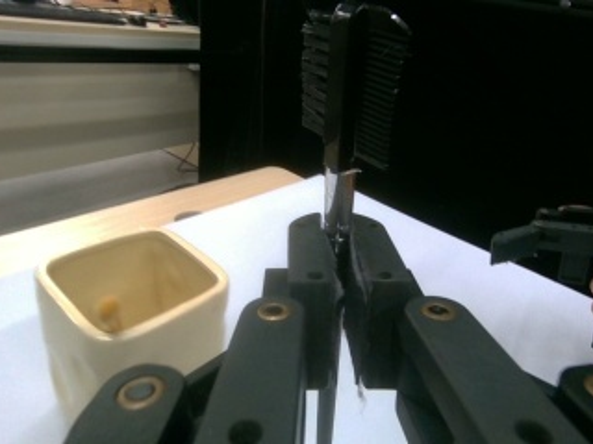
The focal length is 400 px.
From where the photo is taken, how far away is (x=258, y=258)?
1.444 ft

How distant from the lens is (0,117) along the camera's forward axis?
1228 millimetres

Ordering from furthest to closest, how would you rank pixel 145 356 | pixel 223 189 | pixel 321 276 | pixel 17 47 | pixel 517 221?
1. pixel 517 221
2. pixel 17 47
3. pixel 223 189
4. pixel 145 356
5. pixel 321 276

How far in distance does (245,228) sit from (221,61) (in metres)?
0.998

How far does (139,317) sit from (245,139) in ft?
4.357

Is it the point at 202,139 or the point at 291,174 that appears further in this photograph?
the point at 202,139

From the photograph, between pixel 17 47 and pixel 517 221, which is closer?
pixel 17 47

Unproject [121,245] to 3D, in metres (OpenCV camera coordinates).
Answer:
(-0.108, 0.014, 0.246)

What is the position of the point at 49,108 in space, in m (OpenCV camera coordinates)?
(-0.828, -0.382, 1.325)

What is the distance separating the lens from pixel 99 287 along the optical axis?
245 millimetres

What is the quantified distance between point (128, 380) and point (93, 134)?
5.399ft

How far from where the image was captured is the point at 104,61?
1014 mm

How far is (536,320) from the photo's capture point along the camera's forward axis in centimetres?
42.5

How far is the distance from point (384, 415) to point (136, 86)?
5.167ft

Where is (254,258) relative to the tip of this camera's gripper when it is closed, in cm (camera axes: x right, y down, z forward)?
(-5.6, 3.3, 32.6)

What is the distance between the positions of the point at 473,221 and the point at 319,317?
1103 mm

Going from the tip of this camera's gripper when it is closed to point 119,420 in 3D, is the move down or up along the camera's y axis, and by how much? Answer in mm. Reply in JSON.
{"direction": "down", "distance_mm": 19}

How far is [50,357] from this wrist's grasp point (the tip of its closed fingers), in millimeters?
194

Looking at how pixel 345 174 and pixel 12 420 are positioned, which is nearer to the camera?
pixel 345 174

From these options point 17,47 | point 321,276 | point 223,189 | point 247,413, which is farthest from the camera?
point 17,47

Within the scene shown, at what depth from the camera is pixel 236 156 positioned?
1.563 metres

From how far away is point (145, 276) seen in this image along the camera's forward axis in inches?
10.53

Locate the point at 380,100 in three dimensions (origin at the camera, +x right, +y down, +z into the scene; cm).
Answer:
(1.8, -2.5, 8.3)

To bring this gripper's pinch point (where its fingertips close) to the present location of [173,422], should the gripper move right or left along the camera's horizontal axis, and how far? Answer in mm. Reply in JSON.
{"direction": "left", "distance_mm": 26}

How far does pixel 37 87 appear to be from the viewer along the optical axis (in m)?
1.274

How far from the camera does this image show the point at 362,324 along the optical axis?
3.13 inches
